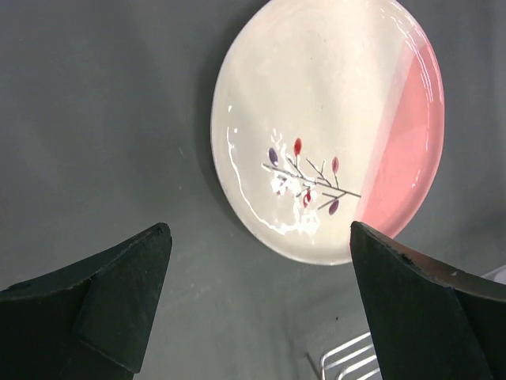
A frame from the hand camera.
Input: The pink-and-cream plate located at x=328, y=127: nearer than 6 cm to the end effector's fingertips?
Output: nope
